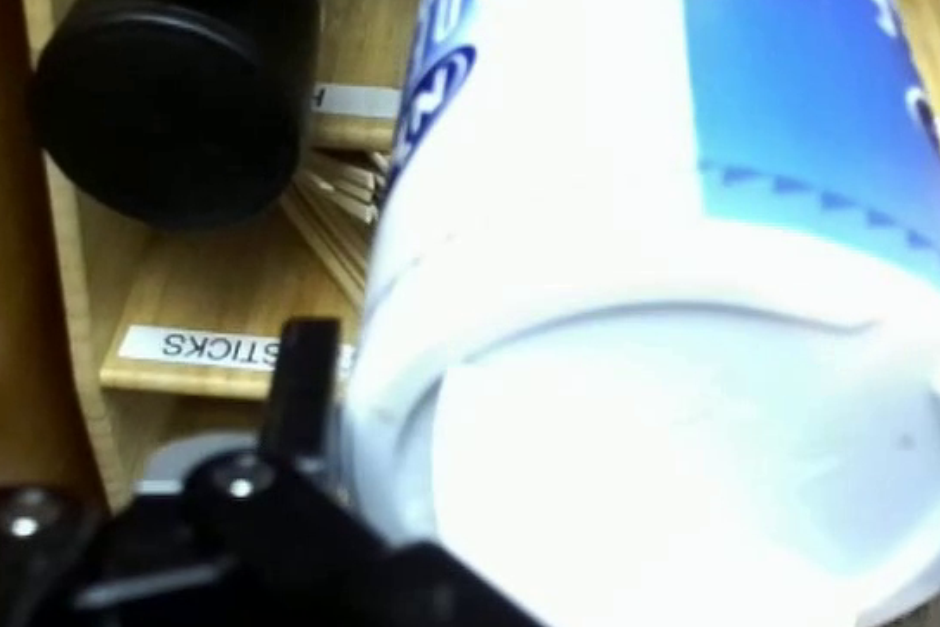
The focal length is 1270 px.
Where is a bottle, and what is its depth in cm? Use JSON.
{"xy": [685, 401], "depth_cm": 13.4}
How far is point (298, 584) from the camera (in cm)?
9.8
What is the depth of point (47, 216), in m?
0.359
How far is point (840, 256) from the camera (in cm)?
12.5
